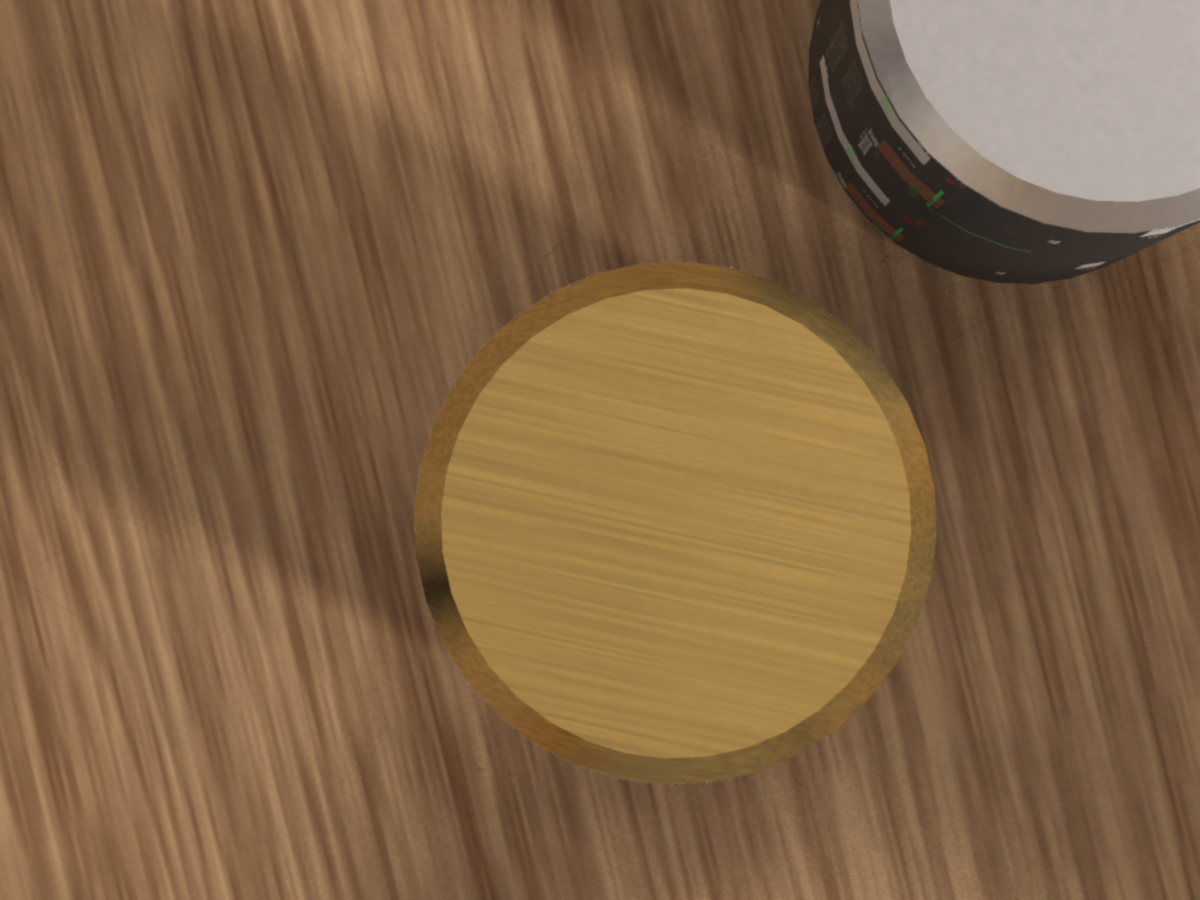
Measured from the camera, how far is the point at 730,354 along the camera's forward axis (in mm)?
435

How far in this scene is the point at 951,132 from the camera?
0.436 m

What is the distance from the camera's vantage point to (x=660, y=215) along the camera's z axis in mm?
546

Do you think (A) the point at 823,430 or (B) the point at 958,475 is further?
(B) the point at 958,475

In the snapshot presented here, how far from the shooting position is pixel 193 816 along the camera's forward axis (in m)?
0.544

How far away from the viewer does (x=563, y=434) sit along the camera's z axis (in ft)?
1.427

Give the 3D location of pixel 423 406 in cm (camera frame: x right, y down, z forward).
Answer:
(-3.1, -0.8, 54.5)

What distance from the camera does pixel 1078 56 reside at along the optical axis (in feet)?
1.430

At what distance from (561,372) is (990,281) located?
129 mm

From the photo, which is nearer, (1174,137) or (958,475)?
(1174,137)

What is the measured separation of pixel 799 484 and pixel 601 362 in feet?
0.107

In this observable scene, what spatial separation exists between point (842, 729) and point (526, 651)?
0.124 m

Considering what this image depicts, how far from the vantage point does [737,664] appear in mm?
434

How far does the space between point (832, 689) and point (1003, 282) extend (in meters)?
0.127

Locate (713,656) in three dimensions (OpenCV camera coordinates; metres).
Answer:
(0.016, 0.029, 0.434)

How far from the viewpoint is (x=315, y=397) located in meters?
0.545

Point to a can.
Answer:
(675,523)

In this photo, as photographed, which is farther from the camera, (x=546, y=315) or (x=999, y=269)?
(x=999, y=269)
